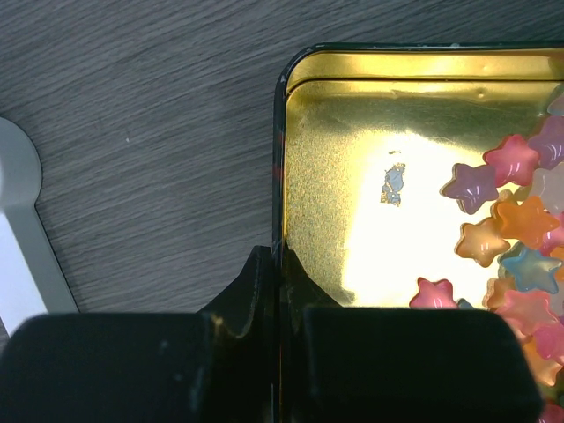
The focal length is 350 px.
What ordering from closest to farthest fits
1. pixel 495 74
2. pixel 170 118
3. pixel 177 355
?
1. pixel 177 355
2. pixel 495 74
3. pixel 170 118

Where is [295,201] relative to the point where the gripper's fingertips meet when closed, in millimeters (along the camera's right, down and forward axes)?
(9, -24, 7)

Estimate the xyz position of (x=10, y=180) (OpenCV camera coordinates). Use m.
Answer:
(-0.137, -0.017, 0.172)

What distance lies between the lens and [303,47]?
0.161m

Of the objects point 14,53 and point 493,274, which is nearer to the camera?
point 493,274

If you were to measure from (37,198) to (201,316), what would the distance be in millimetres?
205

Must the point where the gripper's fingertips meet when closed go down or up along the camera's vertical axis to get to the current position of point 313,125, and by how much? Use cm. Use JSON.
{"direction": "up", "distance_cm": 5.7}

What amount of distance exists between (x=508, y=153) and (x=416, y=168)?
38 millimetres

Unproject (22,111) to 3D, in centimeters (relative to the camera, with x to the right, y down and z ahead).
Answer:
(-14.1, -5.5, 18.6)

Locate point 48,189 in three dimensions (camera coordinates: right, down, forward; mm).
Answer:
(-131, -14, 191)

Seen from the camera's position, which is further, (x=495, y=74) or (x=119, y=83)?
(x=119, y=83)

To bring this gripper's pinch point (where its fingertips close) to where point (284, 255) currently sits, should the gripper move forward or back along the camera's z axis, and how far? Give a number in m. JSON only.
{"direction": "back", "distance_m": 0.018}

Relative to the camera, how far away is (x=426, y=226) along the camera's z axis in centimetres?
15.4

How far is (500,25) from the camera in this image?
0.487 ft

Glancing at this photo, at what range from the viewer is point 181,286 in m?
0.190

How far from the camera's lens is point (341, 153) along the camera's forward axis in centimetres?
15.2

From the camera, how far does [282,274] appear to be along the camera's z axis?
0.111 m

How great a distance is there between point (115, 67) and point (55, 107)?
4.1cm

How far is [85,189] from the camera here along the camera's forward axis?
188 millimetres

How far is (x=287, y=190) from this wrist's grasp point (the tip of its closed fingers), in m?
0.030

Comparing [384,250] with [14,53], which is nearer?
[384,250]

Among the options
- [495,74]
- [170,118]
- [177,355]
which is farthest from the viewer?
[170,118]

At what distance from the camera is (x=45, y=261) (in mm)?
189

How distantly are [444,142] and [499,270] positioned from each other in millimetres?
62

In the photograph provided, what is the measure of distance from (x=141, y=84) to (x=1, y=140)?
0.075 meters

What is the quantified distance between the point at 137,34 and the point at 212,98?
1.95 inches

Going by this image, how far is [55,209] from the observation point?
19.3 cm
